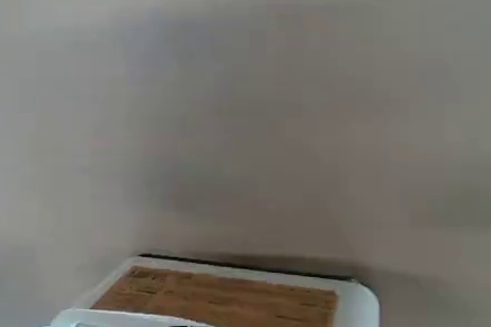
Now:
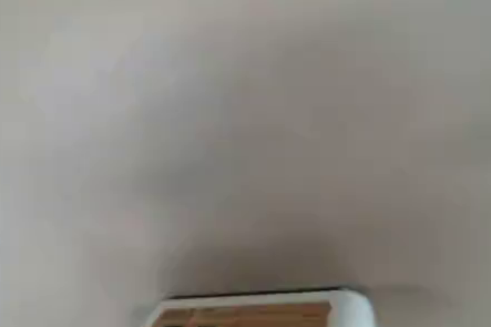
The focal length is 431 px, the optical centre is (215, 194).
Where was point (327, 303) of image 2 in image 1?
[332, 294]
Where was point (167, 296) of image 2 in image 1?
[138, 252]
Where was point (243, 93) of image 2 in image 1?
[291, 14]
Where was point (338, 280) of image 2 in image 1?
[348, 270]
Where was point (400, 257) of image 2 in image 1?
[431, 256]
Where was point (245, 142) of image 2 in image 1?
[278, 79]
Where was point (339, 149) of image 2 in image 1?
[395, 109]
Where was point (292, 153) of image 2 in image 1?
[333, 104]
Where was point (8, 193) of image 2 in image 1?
out of view
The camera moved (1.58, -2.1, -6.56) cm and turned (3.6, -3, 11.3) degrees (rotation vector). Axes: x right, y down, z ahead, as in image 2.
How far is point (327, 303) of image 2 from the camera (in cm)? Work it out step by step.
Match in image 1: (332, 294)
Lens distortion: small
Without the rotation = (332, 294) rotated by (-3.6, 3, -11.3) degrees = (379, 297)
Disparity in x = 379 - 327 = 52 px
Pixels from centre = 379 - 215 = 164 px
Depth = (focal length * move right - pixels from centre * move ahead) / disparity = (431 * 1.58 - 164 * (-6.56)) / 52 = (680.98 - (-1075.84)) / 52 = 1756.82 / 52 = 33.8 cm
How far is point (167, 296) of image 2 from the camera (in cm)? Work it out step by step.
Match in image 1: (138, 252)
Lens distortion: small
Without the rotation = (138, 252) rotated by (-3.6, 3, -11.3) degrees = (176, 291)
Disparity in x = 176 - 167 = 9 px, too small to triangulate
Estimated depth ≈ 42.8 cm
